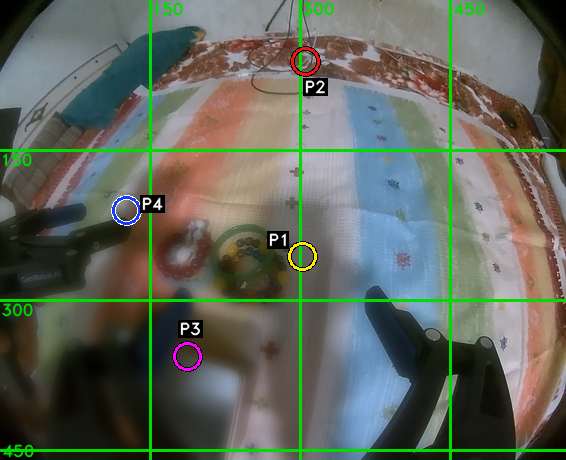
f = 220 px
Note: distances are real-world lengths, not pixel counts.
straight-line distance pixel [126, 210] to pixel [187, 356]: 10.0 inches
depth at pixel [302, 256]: 9.2 inches
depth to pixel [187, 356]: 5.1 inches
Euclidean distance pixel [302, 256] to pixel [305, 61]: 24.0 inches
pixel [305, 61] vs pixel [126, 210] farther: pixel [305, 61]
